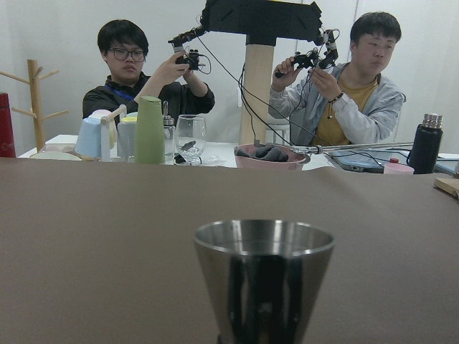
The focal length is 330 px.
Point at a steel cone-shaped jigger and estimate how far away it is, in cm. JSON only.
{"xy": [263, 266], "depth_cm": 15.9}
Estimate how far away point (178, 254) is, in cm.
38.9
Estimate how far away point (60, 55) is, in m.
2.319
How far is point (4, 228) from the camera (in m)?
0.412
